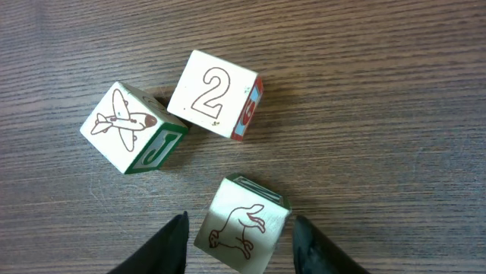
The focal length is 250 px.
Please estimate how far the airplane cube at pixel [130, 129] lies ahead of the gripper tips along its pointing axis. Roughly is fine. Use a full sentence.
The forward distance from the fingertips along the approach axis to the airplane cube at pixel [130, 129] is 25 mm.
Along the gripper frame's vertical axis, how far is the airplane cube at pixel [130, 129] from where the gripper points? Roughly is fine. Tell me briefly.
Shift 30 mm up.
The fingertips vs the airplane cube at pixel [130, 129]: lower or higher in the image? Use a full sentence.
The fingertips are lower in the image.
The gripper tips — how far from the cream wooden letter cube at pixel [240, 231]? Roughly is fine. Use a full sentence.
Measured at the fingertips, my distance to the cream wooden letter cube at pixel [240, 231] is 13 mm.
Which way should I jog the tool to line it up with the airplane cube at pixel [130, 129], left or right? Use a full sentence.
With respect to the fingers, the airplane cube at pixel [130, 129] is located on the left.
